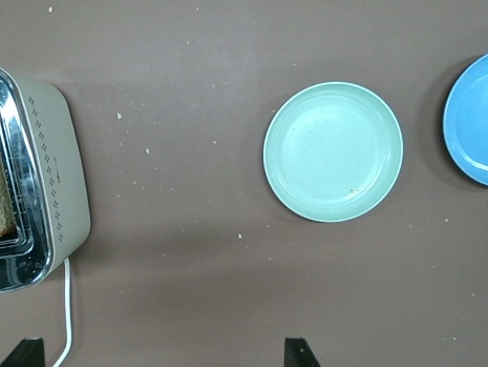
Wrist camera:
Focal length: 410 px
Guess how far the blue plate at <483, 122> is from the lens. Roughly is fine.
approximately 58 cm
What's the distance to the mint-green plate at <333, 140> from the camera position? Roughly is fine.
approximately 59 cm
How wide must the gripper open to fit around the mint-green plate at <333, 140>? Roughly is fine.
approximately 20 cm
